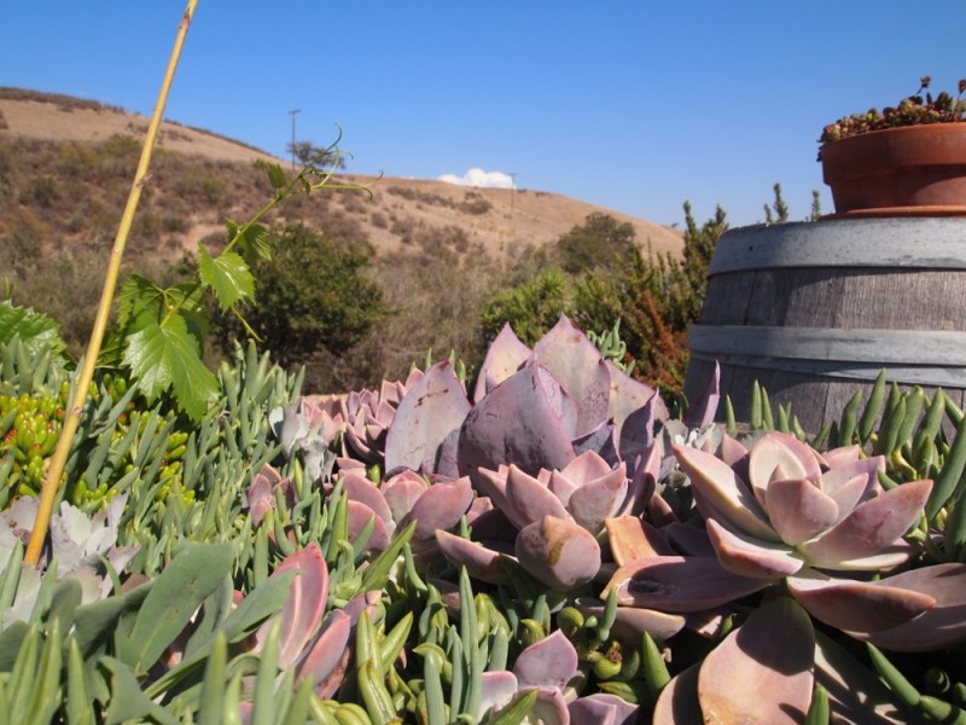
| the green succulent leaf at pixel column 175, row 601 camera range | 54 centimeters. |
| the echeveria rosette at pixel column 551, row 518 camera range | 62 centimeters. |
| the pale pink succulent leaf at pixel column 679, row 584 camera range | 65 centimeters. |
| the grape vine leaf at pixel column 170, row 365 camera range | 89 centimeters. |
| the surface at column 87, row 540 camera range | 63 centimeters. |
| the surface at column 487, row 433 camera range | 76 centimeters. |
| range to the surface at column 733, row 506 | 65 centimeters. |
